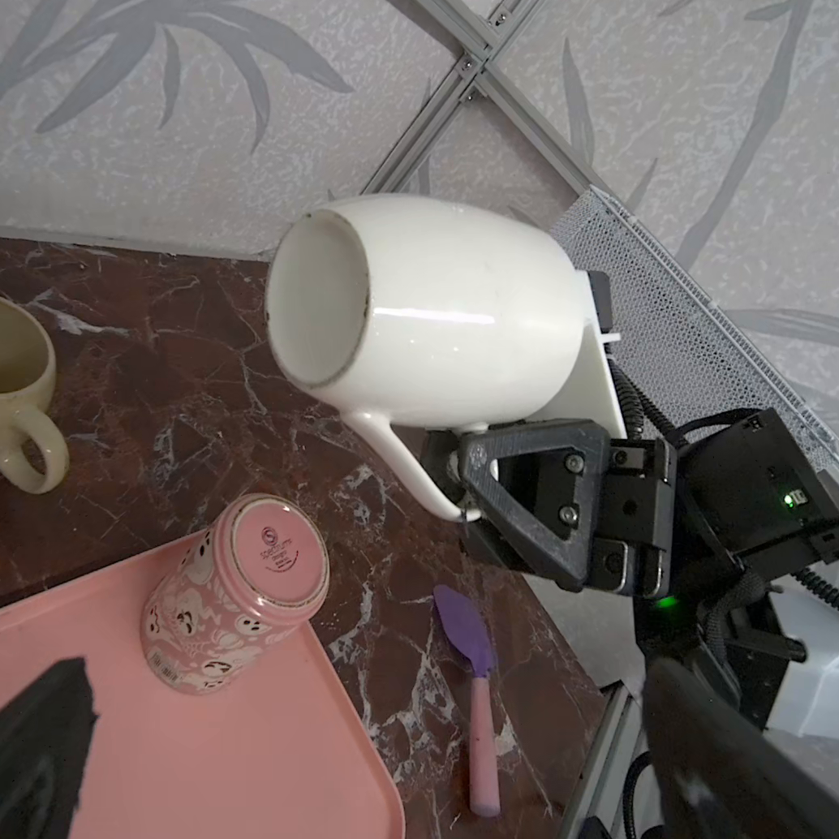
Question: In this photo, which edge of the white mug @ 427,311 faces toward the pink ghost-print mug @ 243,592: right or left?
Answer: left

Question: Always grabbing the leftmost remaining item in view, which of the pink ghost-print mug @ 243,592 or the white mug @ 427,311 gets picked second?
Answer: the white mug

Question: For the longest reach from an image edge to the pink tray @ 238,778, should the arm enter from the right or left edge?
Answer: right

